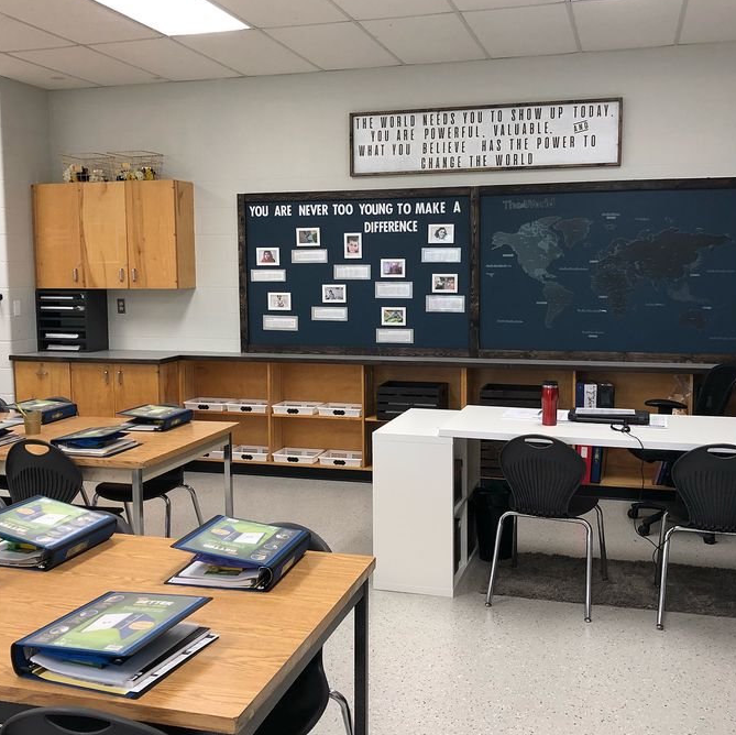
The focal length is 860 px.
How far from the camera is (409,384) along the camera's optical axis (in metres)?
6.19

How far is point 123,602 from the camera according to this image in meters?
1.92

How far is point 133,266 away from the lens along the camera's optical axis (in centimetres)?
665

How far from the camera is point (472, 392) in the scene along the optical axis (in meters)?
6.33

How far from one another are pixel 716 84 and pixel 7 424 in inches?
192

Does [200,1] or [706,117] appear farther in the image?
[706,117]

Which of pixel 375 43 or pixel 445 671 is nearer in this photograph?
pixel 445 671

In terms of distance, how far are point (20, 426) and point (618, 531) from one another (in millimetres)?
3433

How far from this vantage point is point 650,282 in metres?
5.89

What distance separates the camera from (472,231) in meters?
6.18

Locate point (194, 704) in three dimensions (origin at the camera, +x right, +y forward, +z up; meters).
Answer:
(-0.32, 1.57, -0.62)

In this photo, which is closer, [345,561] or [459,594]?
[345,561]

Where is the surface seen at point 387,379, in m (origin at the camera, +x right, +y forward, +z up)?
(0.15, 6.58, -0.09)

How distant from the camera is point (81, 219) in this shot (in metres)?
6.71

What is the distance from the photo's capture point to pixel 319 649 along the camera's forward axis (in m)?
2.07

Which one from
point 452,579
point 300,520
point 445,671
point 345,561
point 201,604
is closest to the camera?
point 201,604

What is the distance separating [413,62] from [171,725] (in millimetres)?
5401

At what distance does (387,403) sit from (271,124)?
2339mm

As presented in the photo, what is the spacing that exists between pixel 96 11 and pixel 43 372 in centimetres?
290

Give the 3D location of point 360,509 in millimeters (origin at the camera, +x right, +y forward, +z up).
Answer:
(-51, 5650, -936)

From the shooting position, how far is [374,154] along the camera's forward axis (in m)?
6.37

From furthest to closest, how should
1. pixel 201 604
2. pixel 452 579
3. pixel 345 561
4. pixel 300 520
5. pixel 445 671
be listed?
pixel 300 520 → pixel 452 579 → pixel 445 671 → pixel 345 561 → pixel 201 604

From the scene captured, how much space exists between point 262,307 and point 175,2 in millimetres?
2534
